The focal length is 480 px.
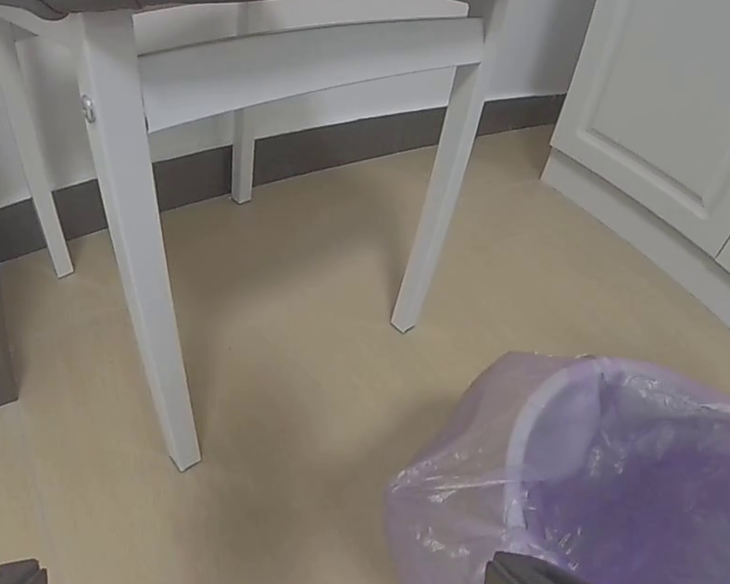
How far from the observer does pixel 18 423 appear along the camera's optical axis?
42.9 centimetres

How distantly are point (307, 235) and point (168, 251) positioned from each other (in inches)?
8.73

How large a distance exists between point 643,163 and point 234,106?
0.858m

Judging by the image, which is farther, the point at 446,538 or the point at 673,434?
the point at 673,434

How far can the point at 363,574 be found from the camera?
404 mm

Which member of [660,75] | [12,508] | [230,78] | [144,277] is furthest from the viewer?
[660,75]

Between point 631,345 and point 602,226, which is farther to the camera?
point 602,226

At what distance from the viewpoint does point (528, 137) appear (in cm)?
125.9

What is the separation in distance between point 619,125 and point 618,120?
0.010m

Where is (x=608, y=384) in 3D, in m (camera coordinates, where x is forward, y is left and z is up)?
(0.307, -0.162, -0.057)

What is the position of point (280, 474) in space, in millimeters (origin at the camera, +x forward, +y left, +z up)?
(462, 82, -185)

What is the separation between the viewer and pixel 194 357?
1.813ft

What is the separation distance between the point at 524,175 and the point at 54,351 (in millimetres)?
991

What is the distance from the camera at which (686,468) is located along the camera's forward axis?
1.011ft

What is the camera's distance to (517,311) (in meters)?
0.721

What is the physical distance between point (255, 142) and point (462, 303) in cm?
43.6

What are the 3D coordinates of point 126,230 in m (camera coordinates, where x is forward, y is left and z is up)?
(0.245, 0.131, 0.036)

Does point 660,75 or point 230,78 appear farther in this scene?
point 660,75

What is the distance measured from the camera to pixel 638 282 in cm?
85.0

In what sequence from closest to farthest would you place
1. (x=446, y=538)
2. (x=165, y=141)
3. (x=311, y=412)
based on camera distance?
(x=446, y=538), (x=311, y=412), (x=165, y=141)

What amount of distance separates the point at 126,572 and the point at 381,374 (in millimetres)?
361

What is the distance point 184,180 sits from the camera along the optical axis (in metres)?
0.750

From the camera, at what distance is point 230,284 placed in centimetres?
65.7
